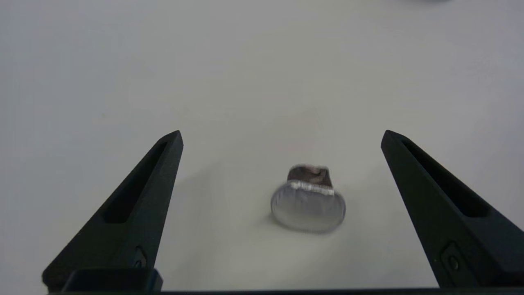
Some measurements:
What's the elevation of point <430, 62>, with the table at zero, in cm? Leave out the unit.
0.0
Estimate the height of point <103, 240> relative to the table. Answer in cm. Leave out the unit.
7.6
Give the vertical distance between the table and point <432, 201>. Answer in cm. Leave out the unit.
6.4
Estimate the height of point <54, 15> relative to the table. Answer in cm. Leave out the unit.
0.0
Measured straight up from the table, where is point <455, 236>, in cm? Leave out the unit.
6.9
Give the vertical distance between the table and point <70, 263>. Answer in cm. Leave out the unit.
7.9
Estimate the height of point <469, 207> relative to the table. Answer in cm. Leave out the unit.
6.9
